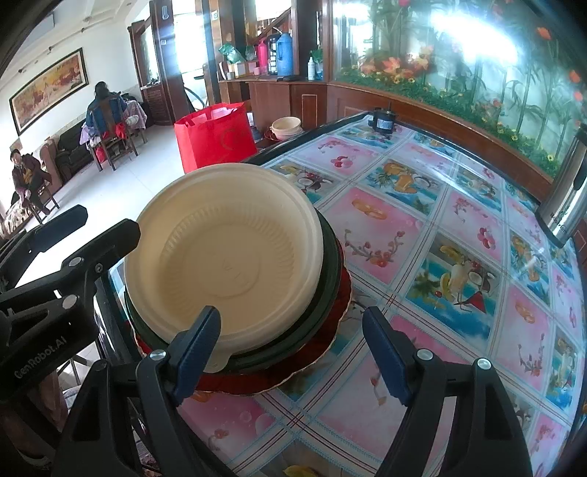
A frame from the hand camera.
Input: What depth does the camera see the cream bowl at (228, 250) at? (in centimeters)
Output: Roughly 18.6 cm.
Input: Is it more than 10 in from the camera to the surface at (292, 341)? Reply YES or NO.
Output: NO
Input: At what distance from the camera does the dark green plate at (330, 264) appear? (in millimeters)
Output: Estimated at 159 mm.
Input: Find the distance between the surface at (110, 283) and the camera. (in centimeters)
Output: About 22.8 cm from the camera.
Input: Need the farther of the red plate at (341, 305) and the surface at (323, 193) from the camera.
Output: It would be the surface at (323, 193).
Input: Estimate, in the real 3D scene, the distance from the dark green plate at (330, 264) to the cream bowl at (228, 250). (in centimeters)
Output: I'd say 8.6 cm.
